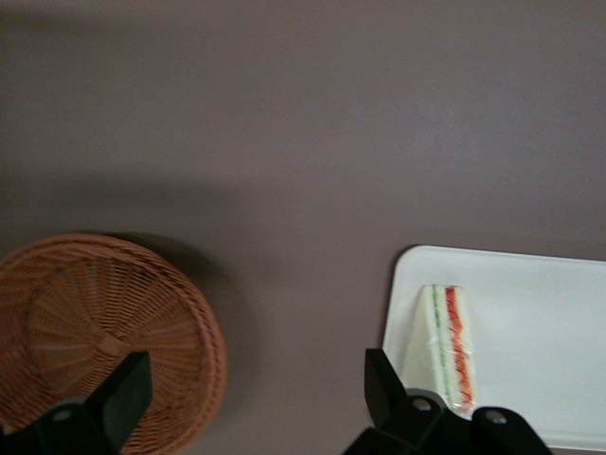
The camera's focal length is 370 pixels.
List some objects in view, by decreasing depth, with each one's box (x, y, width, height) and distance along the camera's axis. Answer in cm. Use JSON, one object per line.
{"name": "white rectangular tray", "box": [383, 246, 223, 204], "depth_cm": 46.6}
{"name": "brown wicker basket", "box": [0, 234, 226, 220], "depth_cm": 43.7}

